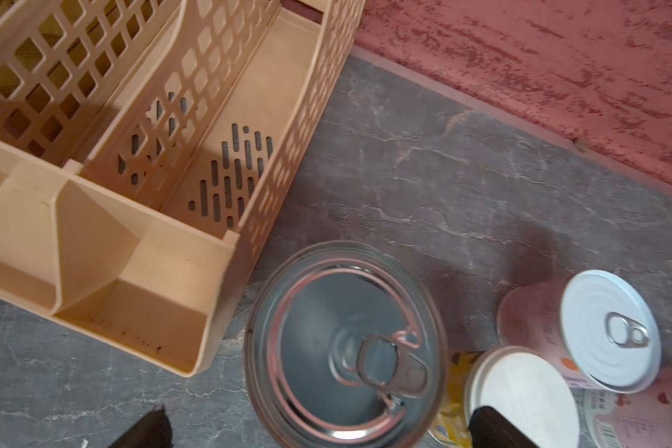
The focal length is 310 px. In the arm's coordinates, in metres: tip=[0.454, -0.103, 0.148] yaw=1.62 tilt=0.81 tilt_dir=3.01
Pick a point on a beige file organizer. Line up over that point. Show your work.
Beige file organizer: pixel (117, 240)
Where the gripper would land: (307, 409)
Error right in the image ≈ -0.112 m
Error up in the image ≈ 0.086 m
Image right, in the arm's axes = (cos(yaw), sin(yaw)) = (cos(1.62), sin(1.62)) = (-0.049, 0.999)
Image up, in the arm's axes = (-sin(yaw), cos(yaw)) = (-0.999, -0.049)
Move = error right * image right + error up * image up = -0.112 * (-0.049, 0.999) + 0.086 * (-0.999, -0.049) = (-0.080, -0.116) m
Goal = tip + move = (0.454, -0.103) + (-0.080, -0.116) = (0.374, -0.219) m
Length of the move = sqrt((-0.080)^2 + (-0.116)^2) = 0.141 m
Lined up before the move (within 0.02 m)? 0.141 >= 0.02, so no
